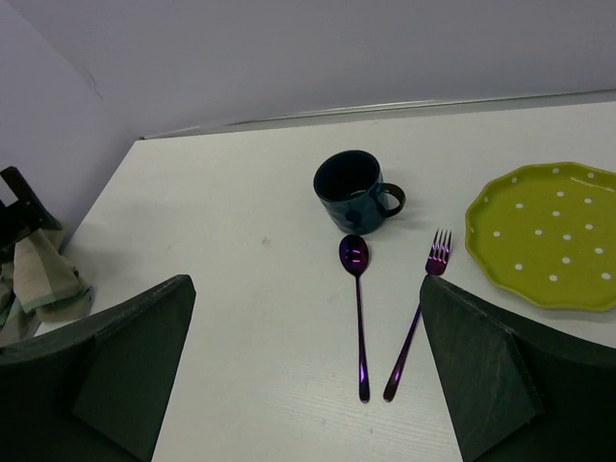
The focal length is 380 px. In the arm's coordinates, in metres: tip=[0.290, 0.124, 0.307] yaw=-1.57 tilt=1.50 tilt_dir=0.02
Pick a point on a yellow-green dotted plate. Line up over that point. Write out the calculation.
Yellow-green dotted plate: at (542, 221)
Where the gripper would land: (415, 422)
Gap right in the image ~ 0.181 m
Gap up in the image ~ 0.200 m
Image right, in the arm's axes = (cos(yaw), sin(yaw)) = (cos(-1.57), sin(-1.57)) = (0.001, -1.000)
Image up, in the arm's axes = (-sin(yaw), cos(yaw)) = (1.000, 0.001)
Move = gap right * image right + gap up * image up = 0.181 * (0.001, -1.000) + 0.200 * (1.000, 0.001) = (0.200, -0.181) m
Goal = tip + move = (0.290, 0.124) + (0.200, -0.181) = (0.490, -0.057) m
Distance to move = sqrt(0.200**2 + (-0.181)**2) = 0.270 m
Lined up already (within 0.02 m)? 0.270 >= 0.02, so no
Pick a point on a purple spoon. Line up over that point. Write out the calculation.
Purple spoon: at (353, 249)
Where the gripper would land: (415, 422)
Gap right in the image ~ -0.043 m
Gap up in the image ~ 0.206 m
Image right, in the arm's axes = (cos(yaw), sin(yaw)) = (cos(-1.57), sin(-1.57)) = (0.001, -1.000)
Image up, in the arm's axes = (-sin(yaw), cos(yaw)) = (1.000, 0.001)
Move = gap right * image right + gap up * image up = -0.043 * (0.001, -1.000) + 0.206 * (1.000, 0.001) = (0.206, 0.043) m
Goal = tip + move = (0.290, 0.124) + (0.206, 0.043) = (0.496, 0.167) m
Distance to move = sqrt(0.206**2 + 0.043**2) = 0.210 m
Lined up already (within 0.02 m)? 0.210 >= 0.02, so no
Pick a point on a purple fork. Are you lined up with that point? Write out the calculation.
Purple fork: at (437, 262)
Where the gripper would land: (415, 422)
Gap right in the image ~ 0.056 m
Gap up in the image ~ 0.175 m
Image right, in the arm's axes = (cos(yaw), sin(yaw)) = (cos(-1.57), sin(-1.57)) = (0.001, -1.000)
Image up, in the arm's axes = (-sin(yaw), cos(yaw)) = (1.000, 0.001)
Move = gap right * image right + gap up * image up = 0.056 * (0.001, -1.000) + 0.175 * (1.000, 0.001) = (0.175, -0.056) m
Goal = tip + move = (0.290, 0.124) + (0.175, -0.056) = (0.465, 0.068) m
Distance to move = sqrt(0.175**2 + (-0.056)**2) = 0.184 m
Lined up (within 0.02 m)? 0.184 >= 0.02, so no
